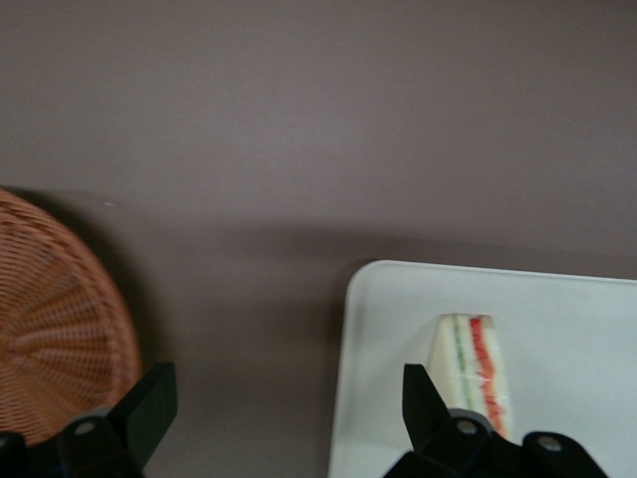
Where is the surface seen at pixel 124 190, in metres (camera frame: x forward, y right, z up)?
(0.339, -0.173, 0.047)

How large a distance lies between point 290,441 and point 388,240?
22.3 cm

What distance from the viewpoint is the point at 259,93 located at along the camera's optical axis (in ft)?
1.085

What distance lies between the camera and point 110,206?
341 mm

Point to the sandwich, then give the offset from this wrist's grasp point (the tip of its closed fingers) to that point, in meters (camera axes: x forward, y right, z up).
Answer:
(472, 368), offset (0.167, 0.142, -0.055)

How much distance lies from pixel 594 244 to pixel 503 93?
6.54 inches

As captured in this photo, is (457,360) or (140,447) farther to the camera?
(457,360)

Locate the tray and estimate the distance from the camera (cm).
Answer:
[398, 338], 36.6 cm

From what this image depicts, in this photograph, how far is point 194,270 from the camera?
0.352 m

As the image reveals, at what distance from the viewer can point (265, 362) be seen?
37.0 centimetres

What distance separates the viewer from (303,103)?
0.333 metres

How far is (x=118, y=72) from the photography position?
32.5cm

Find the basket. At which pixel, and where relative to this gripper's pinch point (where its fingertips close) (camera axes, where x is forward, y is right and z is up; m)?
(50,330), offset (0.180, -0.230, -0.024)

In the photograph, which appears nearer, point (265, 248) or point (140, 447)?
point (140, 447)

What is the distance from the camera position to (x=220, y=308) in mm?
359

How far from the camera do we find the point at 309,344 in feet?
1.207

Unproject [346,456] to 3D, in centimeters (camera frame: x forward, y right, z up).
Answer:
(38.2, 2.6, -21.1)

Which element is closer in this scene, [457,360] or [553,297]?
[457,360]

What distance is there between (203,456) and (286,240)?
0.234m

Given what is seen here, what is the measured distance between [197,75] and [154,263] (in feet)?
0.555
